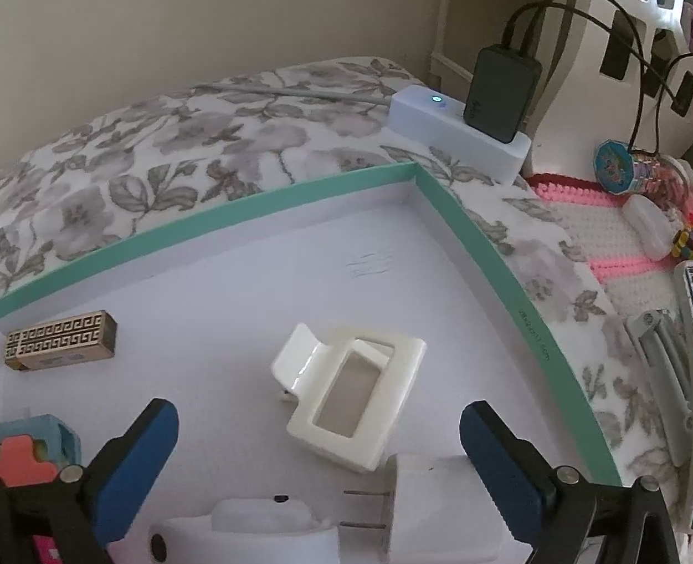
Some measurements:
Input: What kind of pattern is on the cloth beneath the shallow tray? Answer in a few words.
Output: Grey flowers and leaves on white
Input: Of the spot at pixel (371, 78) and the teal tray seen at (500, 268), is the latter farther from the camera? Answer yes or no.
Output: no
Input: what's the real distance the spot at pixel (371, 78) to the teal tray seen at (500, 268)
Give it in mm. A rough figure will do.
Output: 289
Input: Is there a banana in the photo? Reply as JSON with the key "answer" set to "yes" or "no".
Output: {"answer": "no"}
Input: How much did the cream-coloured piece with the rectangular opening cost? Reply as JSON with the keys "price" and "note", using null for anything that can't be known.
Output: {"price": null, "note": "The price can't be told from the photo."}
